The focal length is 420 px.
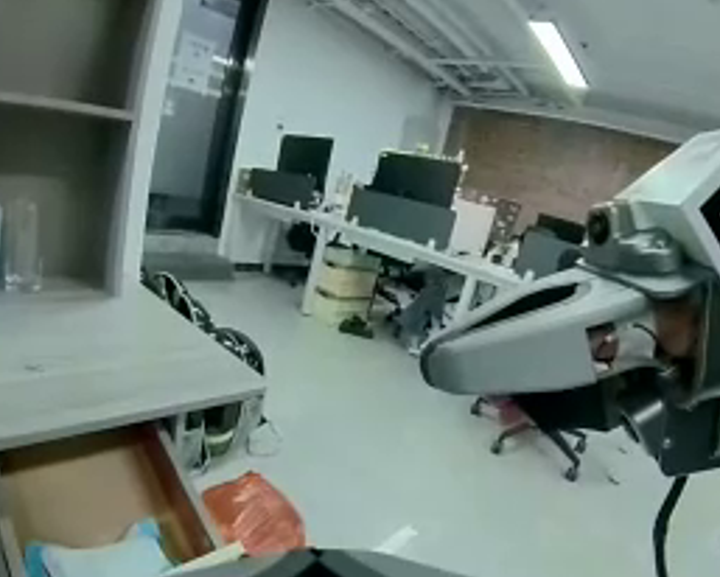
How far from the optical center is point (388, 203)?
2.821 m

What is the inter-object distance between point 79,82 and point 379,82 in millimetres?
4691

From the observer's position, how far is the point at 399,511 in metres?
1.335

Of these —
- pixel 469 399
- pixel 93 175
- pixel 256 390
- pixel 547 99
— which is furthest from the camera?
pixel 547 99

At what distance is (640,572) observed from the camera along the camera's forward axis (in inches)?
48.93

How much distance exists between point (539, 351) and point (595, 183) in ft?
17.505

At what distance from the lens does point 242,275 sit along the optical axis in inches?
153.32

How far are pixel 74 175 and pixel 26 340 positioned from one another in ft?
1.110

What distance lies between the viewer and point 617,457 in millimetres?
2139

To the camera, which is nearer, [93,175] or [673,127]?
[93,175]

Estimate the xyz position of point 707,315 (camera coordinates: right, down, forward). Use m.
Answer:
(0.151, 0.007, 0.159)

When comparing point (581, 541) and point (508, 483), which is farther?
point (508, 483)

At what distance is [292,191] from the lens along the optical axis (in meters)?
3.413

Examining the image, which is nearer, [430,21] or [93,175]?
[93,175]

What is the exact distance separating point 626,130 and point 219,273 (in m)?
4.679

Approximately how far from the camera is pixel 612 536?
1.438 meters

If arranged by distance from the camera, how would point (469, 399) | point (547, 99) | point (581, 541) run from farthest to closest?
point (547, 99), point (469, 399), point (581, 541)

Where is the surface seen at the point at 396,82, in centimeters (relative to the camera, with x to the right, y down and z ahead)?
(46.0, -247.4, 492.3)

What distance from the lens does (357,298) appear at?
3.292 m

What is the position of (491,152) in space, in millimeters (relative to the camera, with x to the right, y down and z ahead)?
(1701, -1768, 5369)

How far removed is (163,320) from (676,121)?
5.582 meters

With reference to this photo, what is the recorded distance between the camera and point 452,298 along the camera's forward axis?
307.3cm

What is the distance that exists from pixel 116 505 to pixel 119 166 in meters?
0.484
